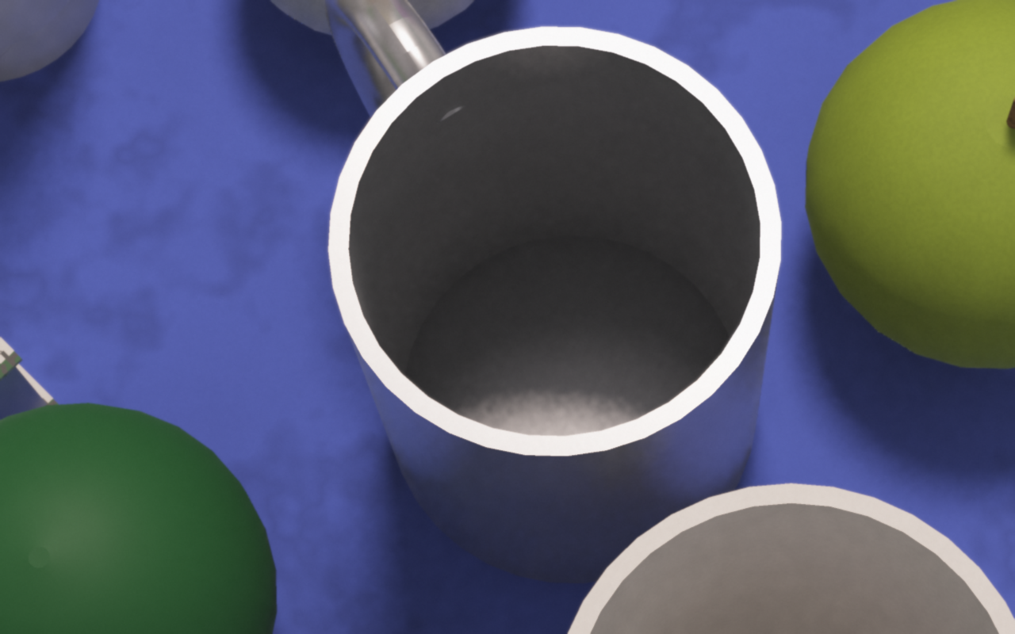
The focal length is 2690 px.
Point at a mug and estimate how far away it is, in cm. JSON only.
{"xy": [551, 282], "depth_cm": 50.4}
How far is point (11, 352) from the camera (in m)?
0.475
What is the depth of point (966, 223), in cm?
44.8
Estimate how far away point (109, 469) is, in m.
0.438
